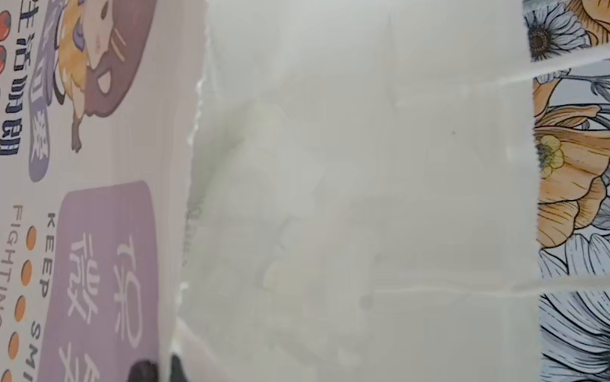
Taking depth into account, the spot at (54, 149) and the spot at (166, 202) are 2.9 inches apart.
In this image, the depth of the spot at (563, 364) is roughly 34.3 inches.
Checking the spot at (54, 149) against the spot at (146, 50), the farther from the camera turns out to be the spot at (54, 149).
Ranking the spot at (120, 40) and the spot at (166, 202) by depth, the farther comes out as the spot at (120, 40).
Weighing the spot at (96, 172) against the spot at (140, 316) for camera distance, the nearer is the spot at (140, 316).
The actual distance between the spot at (563, 364) and the spot at (120, 40) is close to 34.4 inches.
